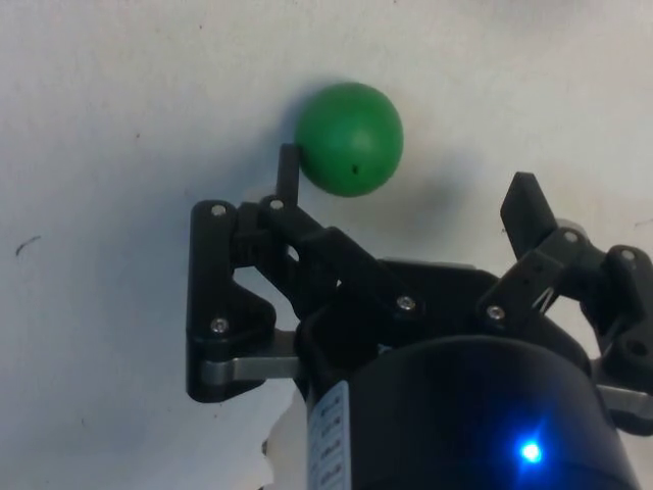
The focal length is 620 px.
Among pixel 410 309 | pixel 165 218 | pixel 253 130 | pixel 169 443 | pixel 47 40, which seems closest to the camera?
pixel 410 309

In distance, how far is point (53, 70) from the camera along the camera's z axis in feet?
0.780

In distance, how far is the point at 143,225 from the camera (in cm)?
28.3

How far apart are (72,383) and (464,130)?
243 millimetres

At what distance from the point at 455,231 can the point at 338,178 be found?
0.091m

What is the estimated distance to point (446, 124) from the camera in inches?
10.48

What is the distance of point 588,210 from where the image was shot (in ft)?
0.990

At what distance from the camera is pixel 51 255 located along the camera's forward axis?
28.8cm

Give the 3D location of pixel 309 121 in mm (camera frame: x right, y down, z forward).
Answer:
(-7, -50, 230)

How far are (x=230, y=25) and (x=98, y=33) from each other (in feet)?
0.158

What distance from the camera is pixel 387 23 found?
0.238 metres

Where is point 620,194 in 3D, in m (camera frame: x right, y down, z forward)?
(0.139, -0.029, 0.298)

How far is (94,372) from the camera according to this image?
0.336m

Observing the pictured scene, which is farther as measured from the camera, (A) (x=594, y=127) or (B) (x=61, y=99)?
(A) (x=594, y=127)

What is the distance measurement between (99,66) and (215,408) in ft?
0.670

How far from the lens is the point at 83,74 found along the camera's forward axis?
240 millimetres

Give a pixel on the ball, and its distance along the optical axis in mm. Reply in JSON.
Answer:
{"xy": [350, 138], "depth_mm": 224}

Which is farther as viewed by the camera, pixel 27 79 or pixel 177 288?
pixel 177 288
